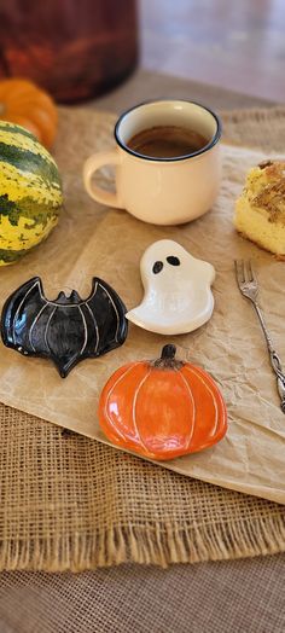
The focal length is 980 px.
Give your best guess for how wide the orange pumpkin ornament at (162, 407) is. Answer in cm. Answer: Best guess: 8.6 cm.
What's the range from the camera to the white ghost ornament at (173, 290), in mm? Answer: 736 mm.
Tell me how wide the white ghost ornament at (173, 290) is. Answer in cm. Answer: Maybe 6.9 cm.
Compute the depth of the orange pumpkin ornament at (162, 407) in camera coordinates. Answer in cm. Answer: That's 66.4 cm.
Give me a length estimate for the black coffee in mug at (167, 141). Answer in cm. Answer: I'd put the black coffee in mug at (167, 141) at 6.6 cm.
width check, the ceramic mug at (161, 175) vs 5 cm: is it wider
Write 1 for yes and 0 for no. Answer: 1
